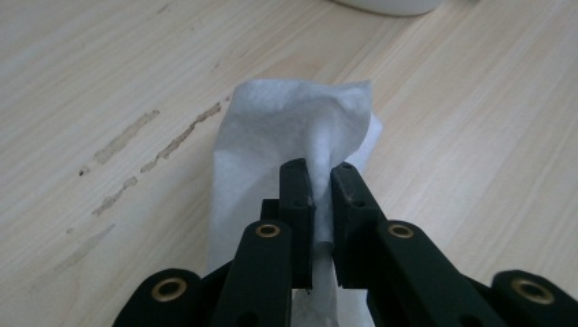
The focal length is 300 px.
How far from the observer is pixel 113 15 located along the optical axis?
0.647ft

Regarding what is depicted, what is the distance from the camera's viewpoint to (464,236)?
0.176m

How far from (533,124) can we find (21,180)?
12.71 inches

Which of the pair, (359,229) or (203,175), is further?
(203,175)

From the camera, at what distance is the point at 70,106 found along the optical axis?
0.177 metres

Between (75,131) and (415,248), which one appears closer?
(415,248)

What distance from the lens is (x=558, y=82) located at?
0.707 feet

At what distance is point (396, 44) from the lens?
0.210m

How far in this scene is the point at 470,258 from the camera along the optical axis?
6.80 inches

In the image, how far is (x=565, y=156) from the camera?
0.649ft

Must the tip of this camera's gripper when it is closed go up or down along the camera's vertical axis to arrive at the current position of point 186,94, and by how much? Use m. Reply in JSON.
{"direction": "up", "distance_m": 0.051}

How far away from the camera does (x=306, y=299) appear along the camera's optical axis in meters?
0.084

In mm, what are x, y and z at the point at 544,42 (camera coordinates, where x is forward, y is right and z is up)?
(225, 196, 93)

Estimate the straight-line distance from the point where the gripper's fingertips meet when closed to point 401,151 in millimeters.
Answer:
97

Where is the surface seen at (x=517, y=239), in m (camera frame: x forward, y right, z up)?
(0.178, 0.139, -0.046)

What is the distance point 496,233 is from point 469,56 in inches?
5.01

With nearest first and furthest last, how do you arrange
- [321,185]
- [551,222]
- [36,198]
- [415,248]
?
[415,248] → [321,185] → [36,198] → [551,222]

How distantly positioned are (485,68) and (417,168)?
10.0cm

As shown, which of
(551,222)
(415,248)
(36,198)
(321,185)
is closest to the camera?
(415,248)

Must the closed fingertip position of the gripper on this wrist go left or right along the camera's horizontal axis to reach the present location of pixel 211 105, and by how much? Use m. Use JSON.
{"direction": "left", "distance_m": 0.058}

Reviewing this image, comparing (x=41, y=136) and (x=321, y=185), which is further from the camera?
(x=41, y=136)

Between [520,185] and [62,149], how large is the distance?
28.1cm

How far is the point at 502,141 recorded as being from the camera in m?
0.198

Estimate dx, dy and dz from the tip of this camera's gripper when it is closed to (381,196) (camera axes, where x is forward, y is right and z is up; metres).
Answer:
(0.064, 0.046, -0.012)

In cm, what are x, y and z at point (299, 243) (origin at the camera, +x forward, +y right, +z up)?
(8.0, 0.3, -2.1)

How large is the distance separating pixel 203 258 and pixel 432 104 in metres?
0.175

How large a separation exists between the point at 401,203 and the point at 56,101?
217 mm
